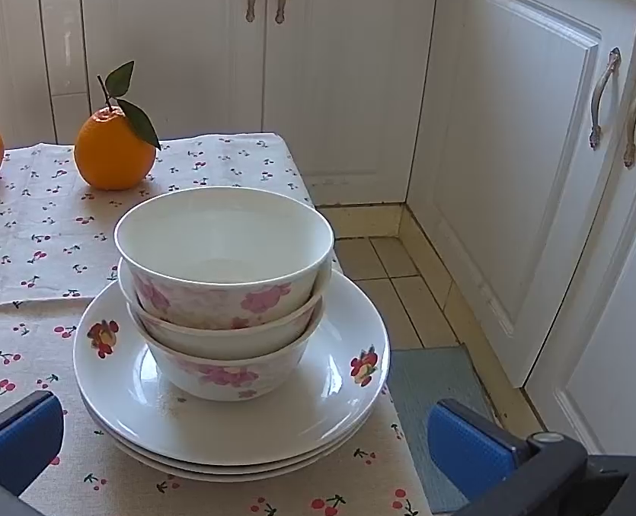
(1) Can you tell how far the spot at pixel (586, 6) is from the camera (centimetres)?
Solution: about 68.0 centimetres
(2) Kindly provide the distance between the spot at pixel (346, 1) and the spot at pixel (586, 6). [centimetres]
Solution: about 56.8 centimetres
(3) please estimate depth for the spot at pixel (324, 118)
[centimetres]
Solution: about 126.8 centimetres
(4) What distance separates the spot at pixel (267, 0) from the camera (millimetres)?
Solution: about 1078 millimetres
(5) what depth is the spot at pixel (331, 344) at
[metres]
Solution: about 0.349 metres
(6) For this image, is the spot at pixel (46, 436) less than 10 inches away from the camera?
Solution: yes
